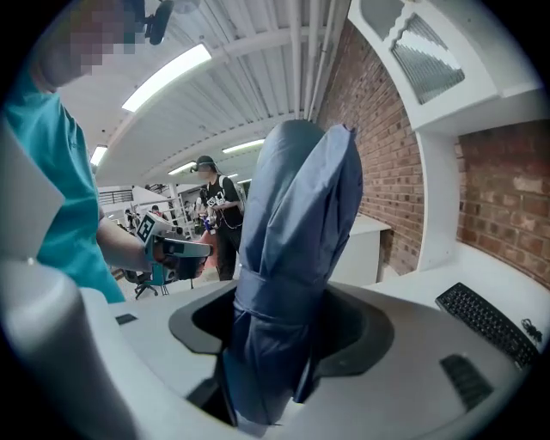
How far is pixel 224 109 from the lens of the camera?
1.900m

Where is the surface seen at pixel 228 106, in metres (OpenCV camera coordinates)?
(-0.895, -2.062, 1.853)

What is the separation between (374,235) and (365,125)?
94.6 centimetres

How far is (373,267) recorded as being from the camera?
0.931 metres

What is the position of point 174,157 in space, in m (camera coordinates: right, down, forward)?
(-3.010, -1.816, 3.001)

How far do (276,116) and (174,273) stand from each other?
10.886ft

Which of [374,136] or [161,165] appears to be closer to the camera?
[374,136]

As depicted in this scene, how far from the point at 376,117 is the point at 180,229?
1332 mm

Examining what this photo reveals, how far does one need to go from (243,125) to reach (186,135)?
4.425ft

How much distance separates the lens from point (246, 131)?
263.6cm

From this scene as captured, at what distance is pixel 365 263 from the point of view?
0.929m

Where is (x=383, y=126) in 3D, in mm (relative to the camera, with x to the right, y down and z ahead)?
(763, -668, 656)

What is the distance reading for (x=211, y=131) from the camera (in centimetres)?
253.7

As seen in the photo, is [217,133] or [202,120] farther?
[217,133]

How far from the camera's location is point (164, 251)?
200 millimetres

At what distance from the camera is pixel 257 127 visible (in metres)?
2.591

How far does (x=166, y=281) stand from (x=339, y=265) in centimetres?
108.0

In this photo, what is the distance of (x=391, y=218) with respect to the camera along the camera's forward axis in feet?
2.726

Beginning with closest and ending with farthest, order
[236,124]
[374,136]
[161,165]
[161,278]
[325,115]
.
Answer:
[161,278] → [374,136] → [325,115] → [236,124] → [161,165]

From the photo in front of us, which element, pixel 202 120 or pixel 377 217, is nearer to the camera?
pixel 377 217

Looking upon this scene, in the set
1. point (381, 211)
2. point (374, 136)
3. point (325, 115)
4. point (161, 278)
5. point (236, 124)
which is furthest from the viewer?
point (236, 124)

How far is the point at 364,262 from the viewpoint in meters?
0.929

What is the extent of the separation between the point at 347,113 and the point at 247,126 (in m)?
2.346
